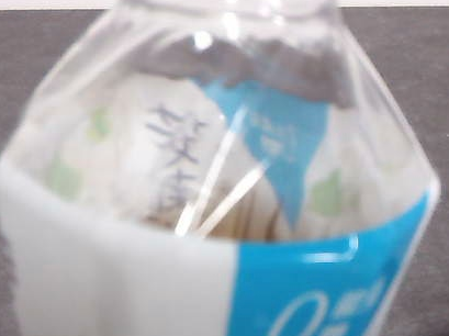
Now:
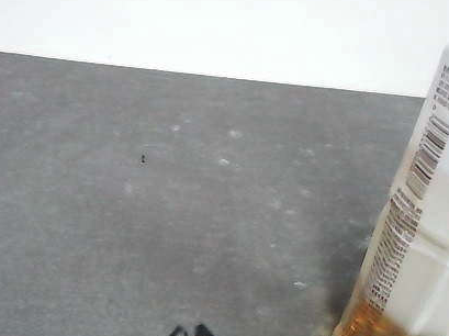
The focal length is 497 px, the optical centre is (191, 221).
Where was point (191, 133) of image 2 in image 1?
out of view
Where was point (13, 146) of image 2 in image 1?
out of view
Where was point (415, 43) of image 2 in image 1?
out of view
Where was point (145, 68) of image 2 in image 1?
out of view
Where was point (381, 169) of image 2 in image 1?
hidden
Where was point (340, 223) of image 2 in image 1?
hidden
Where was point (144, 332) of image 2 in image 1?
out of view
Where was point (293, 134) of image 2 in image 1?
hidden
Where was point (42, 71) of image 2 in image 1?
out of view
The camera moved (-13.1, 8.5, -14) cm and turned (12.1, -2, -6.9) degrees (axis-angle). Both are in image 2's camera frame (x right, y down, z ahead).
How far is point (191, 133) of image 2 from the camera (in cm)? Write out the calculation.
Match in image 1: out of view, so can't triangulate
Estimated depth ~ 53.0 cm
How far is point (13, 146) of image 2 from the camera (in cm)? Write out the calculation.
Match in image 1: out of view, so can't triangulate
Estimated depth ~ 45.9 cm
